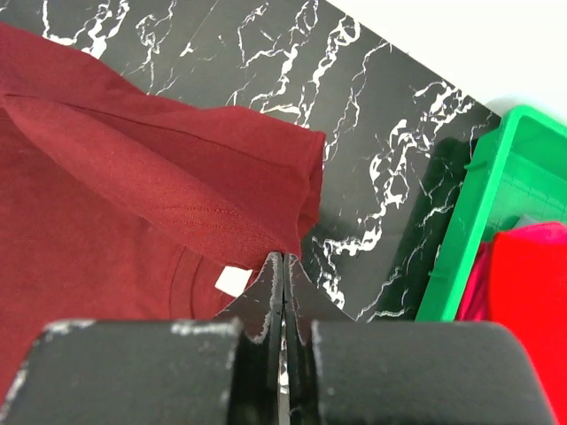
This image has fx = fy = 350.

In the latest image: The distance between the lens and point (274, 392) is 6.2 cm.
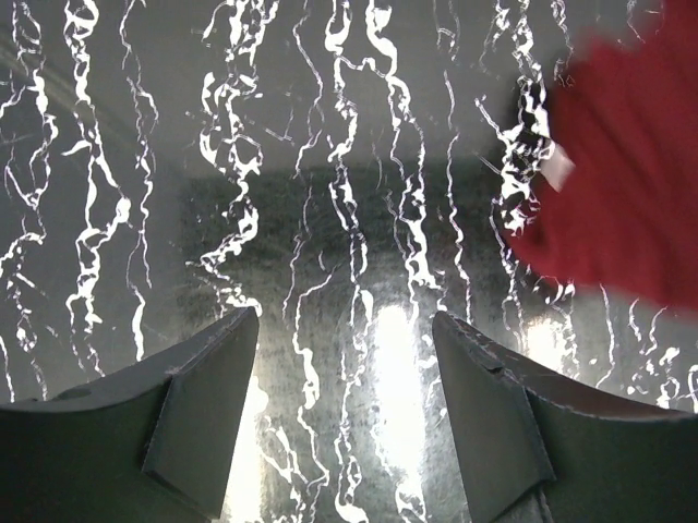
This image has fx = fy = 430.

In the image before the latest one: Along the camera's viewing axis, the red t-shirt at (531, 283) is 31.3 cm out.
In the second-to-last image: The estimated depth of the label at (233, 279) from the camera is 31.3 cm.
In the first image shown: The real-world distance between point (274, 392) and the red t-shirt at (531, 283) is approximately 33.9 cm.
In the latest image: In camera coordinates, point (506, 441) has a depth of 8.4 cm.
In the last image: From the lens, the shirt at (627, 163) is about 39.3 cm away.
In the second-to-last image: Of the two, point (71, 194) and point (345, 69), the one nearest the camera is point (71, 194).
